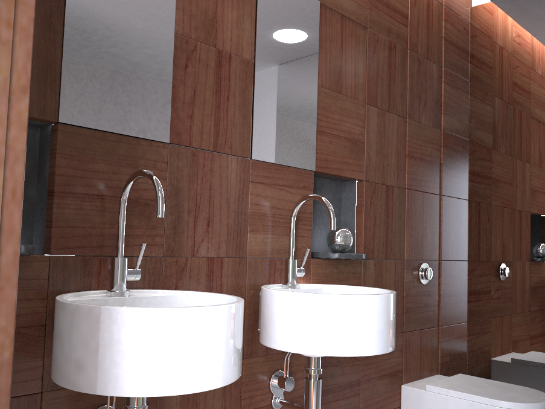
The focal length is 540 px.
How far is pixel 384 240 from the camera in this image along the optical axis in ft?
7.44

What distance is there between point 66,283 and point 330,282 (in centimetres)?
102

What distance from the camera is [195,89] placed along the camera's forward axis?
1.58 meters

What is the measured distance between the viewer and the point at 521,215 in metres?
2.63

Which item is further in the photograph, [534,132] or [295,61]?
[534,132]

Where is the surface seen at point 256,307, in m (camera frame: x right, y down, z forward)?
(-0.05, 0.33, 1.73)

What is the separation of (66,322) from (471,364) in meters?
2.29

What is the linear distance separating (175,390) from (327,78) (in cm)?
137

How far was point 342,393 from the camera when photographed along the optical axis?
2032mm

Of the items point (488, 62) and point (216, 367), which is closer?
point (216, 367)

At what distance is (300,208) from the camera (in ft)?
6.22

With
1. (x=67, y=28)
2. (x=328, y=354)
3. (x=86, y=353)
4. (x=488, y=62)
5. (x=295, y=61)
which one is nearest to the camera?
(x=86, y=353)

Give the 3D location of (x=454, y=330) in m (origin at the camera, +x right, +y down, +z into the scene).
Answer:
(0.91, 0.63, 2.67)

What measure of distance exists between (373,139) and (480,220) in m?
0.92

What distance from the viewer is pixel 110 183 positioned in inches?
54.1

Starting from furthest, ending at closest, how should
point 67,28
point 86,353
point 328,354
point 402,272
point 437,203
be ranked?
point 437,203
point 402,272
point 328,354
point 67,28
point 86,353

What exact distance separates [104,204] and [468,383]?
1.75 m

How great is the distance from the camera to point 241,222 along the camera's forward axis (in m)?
1.69

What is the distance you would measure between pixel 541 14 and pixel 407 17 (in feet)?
2.41

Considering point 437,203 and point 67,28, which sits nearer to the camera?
point 67,28

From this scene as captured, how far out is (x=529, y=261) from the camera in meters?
2.59

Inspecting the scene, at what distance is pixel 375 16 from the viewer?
7.45 ft

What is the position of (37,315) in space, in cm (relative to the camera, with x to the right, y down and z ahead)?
(-54, 26, 123)
